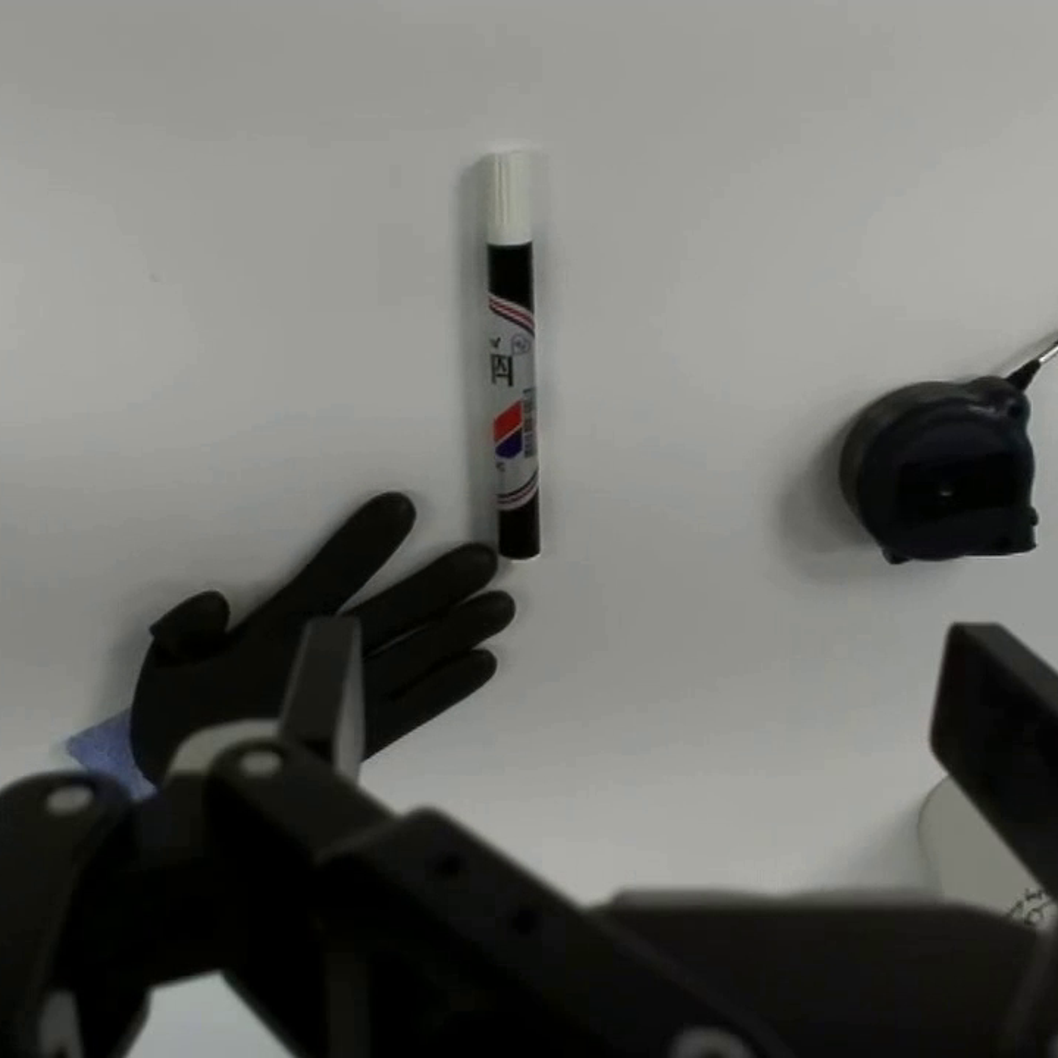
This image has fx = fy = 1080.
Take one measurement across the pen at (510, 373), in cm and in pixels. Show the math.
Actual size ≈ 14.4 cm
Edge pixels: (506, 153), (515, 558)
Apparent size = √((515 − 506)² + (558 − 153)²) = 405 px
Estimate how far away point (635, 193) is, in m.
0.360
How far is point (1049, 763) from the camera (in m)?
0.131
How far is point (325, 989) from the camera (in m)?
0.099
